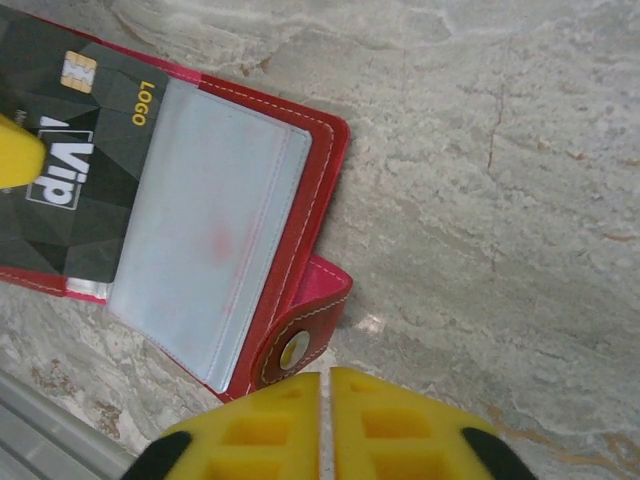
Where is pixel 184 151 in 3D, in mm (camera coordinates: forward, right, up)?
(136, -48, 31)

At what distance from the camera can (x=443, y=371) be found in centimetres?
11.1

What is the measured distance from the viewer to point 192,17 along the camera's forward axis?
5.30 inches

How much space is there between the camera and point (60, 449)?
20.5 centimetres

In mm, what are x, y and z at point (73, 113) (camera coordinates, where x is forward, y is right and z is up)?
(130, -83, 43)

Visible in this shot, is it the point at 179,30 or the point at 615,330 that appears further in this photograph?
the point at 179,30

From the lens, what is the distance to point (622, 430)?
0.09 meters

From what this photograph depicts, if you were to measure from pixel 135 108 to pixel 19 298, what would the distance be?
142mm

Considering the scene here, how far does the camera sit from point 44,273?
142 mm

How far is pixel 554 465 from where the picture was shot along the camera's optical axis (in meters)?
0.10

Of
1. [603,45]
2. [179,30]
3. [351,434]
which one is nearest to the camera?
[351,434]

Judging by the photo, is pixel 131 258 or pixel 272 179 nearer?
pixel 272 179

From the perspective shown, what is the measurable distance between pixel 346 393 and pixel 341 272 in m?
0.05

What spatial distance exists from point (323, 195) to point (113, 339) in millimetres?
125

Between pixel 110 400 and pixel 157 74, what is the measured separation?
0.15 metres

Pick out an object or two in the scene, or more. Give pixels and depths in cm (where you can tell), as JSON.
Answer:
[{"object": "clear sleeve", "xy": [210, 229]}, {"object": "snap strap", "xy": [300, 345], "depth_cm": 9.2}, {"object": "black credit card", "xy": [75, 190], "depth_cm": 13.6}]

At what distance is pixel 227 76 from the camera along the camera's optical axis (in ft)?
0.43

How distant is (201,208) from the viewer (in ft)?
0.44
